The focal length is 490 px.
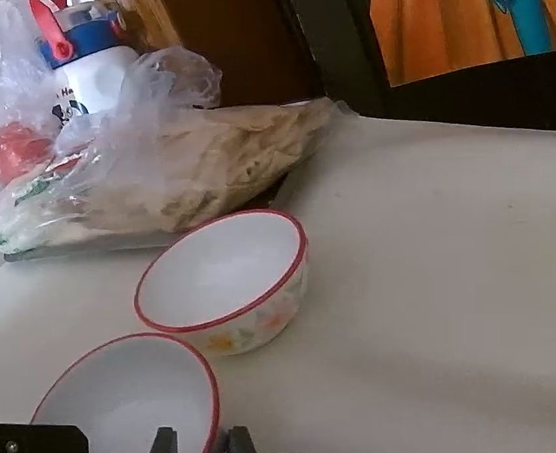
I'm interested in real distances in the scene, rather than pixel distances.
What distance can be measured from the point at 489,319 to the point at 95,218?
0.957ft

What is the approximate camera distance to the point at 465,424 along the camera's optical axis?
0.518 ft

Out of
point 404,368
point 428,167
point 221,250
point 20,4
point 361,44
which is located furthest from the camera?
point 361,44

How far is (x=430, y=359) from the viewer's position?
19.0cm

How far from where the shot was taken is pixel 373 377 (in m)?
0.192

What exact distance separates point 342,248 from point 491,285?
0.089 meters

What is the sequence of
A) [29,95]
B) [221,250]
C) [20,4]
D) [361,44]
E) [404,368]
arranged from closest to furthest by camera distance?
[404,368], [221,250], [29,95], [20,4], [361,44]

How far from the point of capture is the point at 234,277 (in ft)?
0.852

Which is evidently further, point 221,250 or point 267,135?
point 267,135

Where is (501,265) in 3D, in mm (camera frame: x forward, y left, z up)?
(222, -110, -15)

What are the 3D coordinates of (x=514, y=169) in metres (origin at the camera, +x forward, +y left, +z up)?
(0.285, -0.151, 0.042)

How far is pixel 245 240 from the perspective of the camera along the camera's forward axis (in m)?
0.263

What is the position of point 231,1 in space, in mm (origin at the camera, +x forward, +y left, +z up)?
(556, 46, 280)

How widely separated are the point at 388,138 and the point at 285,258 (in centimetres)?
17.6

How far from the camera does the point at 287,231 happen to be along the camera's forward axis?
243 mm

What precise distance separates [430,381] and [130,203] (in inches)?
9.60

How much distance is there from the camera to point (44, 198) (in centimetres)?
36.1

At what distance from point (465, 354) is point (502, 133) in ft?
0.678

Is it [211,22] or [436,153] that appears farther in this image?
[211,22]

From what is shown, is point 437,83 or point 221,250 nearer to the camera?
point 221,250

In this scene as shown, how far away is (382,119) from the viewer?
40.1cm

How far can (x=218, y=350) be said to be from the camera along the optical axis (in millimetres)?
209

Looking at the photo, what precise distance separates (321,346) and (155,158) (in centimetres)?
18.7
